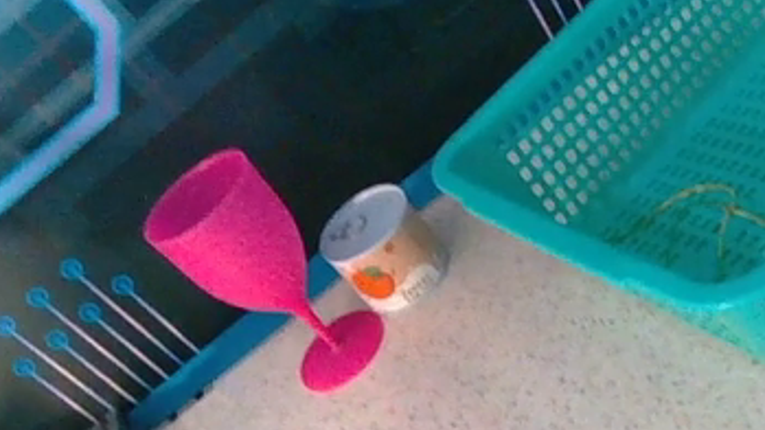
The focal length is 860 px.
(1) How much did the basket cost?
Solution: The photo doesn't show what the basket cost, so I can't tell.
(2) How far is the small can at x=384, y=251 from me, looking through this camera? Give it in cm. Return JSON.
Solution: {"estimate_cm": 59.8}
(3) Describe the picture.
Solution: A bright pink goblet and a small can with an orange fruit on its label stand on a speckled pale surface beside a teal plastic basket, with a dark panel with blue and white line patterns behind them.
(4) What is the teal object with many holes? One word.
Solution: Basket
